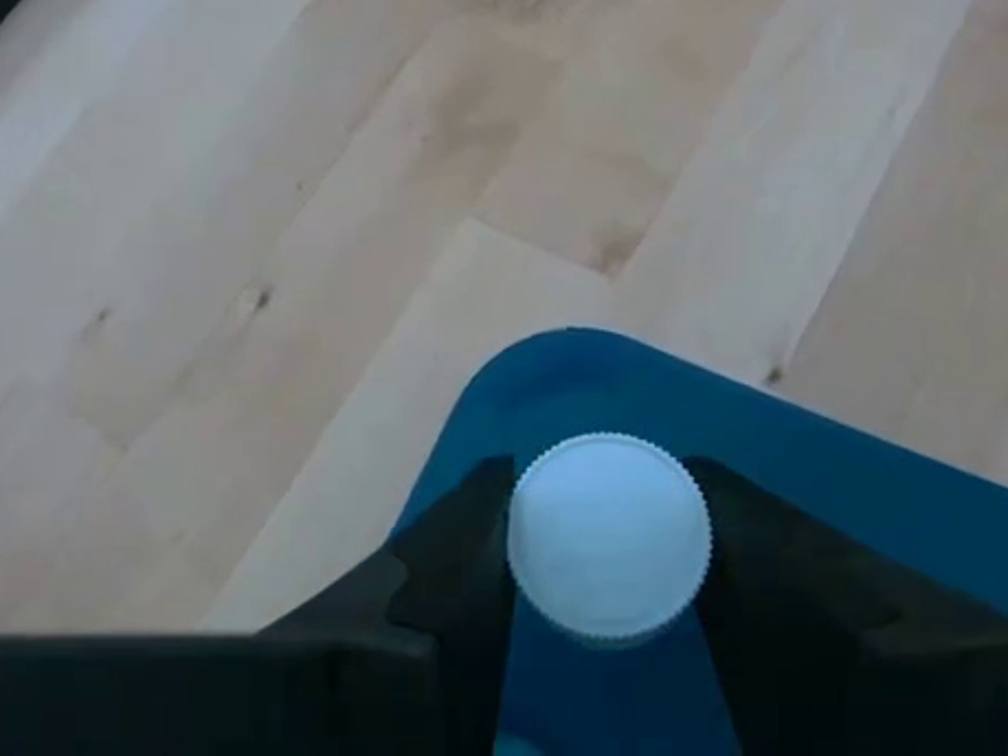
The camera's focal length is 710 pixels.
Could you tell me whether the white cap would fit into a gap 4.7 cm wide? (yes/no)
Yes.
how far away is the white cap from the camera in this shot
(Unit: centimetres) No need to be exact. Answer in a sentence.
The white cap sits about 9 cm away.
